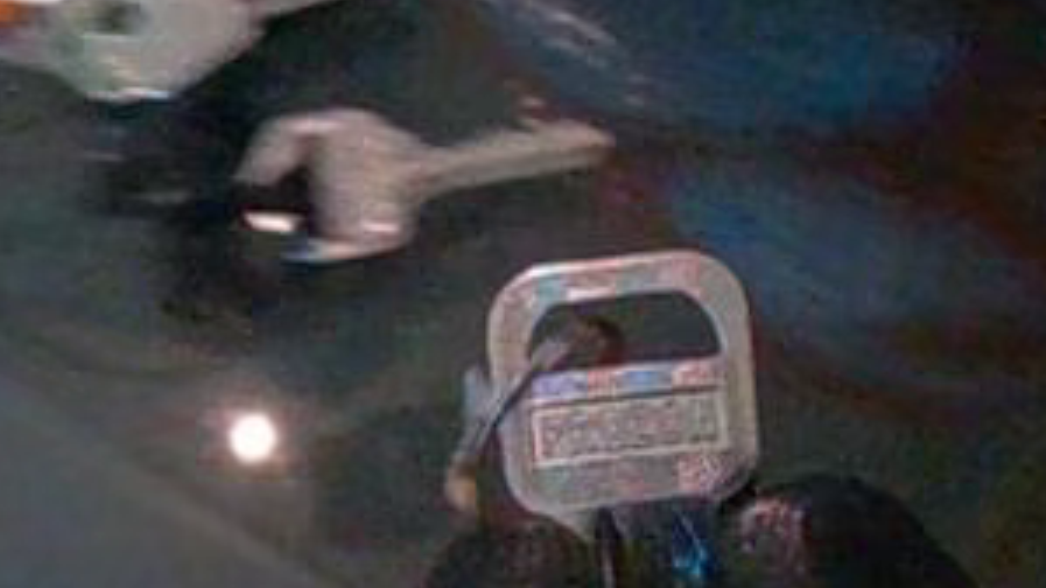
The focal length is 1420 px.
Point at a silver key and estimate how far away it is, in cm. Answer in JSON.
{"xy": [620, 435], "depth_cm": 9.9}
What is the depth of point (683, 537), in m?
0.10
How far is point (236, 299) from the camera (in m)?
0.18
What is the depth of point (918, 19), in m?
0.19
